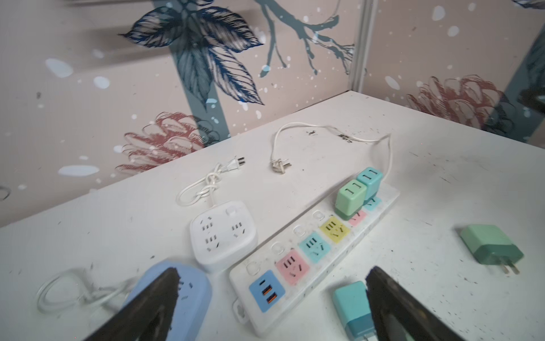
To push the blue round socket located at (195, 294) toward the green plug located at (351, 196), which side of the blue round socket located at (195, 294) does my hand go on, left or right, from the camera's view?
left
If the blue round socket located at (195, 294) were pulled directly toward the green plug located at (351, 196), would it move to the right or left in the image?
right
